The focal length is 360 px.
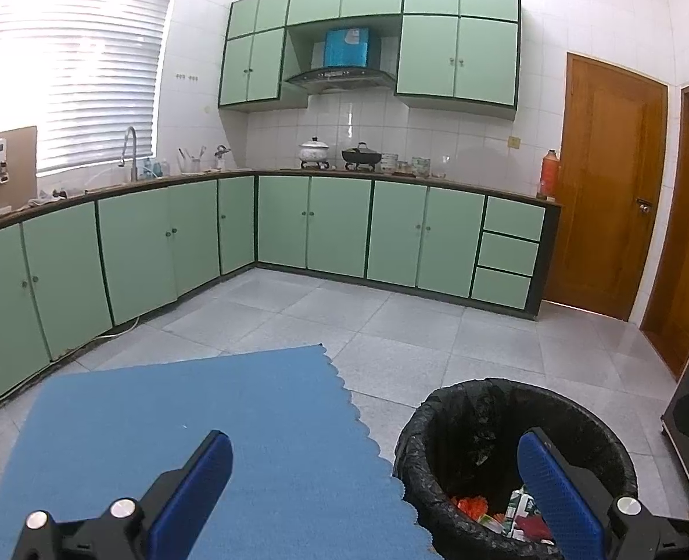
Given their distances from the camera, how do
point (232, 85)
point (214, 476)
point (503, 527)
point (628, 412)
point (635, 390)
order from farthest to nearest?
1. point (232, 85)
2. point (635, 390)
3. point (628, 412)
4. point (503, 527)
5. point (214, 476)

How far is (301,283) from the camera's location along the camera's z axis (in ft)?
7.927

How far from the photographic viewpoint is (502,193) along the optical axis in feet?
6.209

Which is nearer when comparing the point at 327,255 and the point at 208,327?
the point at 208,327

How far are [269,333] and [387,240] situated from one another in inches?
38.08

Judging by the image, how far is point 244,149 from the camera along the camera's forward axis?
2.976m

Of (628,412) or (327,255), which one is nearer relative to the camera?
(628,412)

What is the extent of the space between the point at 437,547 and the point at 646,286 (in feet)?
8.837

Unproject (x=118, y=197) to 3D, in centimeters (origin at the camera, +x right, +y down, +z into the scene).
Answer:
(-111.8, -44.6, 148.0)

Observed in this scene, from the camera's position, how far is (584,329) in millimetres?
1925

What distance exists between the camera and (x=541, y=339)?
5.820ft

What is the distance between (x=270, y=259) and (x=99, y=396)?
7.307 feet

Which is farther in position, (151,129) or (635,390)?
(151,129)

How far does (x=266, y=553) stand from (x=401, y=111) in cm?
270.6

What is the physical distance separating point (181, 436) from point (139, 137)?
2280 mm

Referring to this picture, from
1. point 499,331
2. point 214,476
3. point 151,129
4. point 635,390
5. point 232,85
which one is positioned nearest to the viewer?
point 214,476

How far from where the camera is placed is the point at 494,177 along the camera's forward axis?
7.600 feet

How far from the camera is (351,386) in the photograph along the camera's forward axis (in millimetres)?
1352

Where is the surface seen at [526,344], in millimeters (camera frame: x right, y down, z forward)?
(978, 325, 1720)

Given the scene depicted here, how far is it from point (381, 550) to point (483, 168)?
2511 mm

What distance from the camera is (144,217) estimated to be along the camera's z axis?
1.665m

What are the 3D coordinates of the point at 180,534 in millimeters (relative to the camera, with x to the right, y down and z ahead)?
(-42, 59, 63)

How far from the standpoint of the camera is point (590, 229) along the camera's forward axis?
210.7 centimetres
